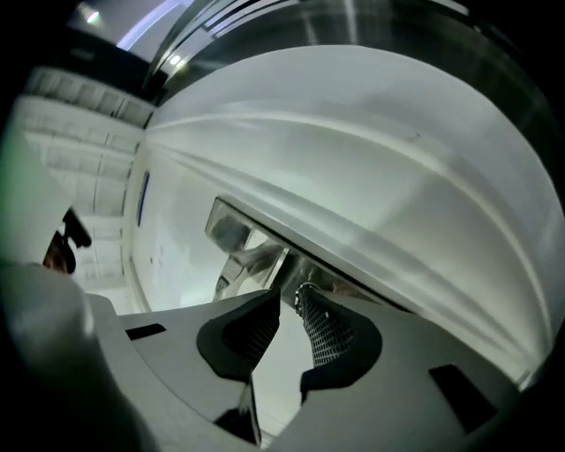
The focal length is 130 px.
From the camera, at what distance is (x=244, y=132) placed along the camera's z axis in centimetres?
13.0

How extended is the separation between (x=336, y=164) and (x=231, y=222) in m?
0.157

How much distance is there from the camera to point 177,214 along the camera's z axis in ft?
0.915

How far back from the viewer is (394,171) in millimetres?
73

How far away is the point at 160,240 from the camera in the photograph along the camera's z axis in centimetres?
32.7

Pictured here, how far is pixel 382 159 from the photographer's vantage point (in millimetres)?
76

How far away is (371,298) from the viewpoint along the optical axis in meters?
0.108

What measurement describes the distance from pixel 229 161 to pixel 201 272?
0.705ft

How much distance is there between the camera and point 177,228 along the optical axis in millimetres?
275

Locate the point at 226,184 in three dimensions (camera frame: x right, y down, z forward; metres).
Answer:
(-0.076, -0.052, 0.161)

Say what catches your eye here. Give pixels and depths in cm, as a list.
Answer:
- lever (247, 262): 12.1 cm

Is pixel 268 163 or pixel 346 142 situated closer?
pixel 346 142

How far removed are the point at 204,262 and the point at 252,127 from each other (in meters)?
0.238

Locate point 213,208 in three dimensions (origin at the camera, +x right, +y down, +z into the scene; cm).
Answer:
(-12.2, -2.7, 21.1)

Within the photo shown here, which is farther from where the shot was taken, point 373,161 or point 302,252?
point 302,252

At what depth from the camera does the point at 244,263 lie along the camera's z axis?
0.118m

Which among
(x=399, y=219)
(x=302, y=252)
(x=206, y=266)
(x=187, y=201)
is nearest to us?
(x=399, y=219)
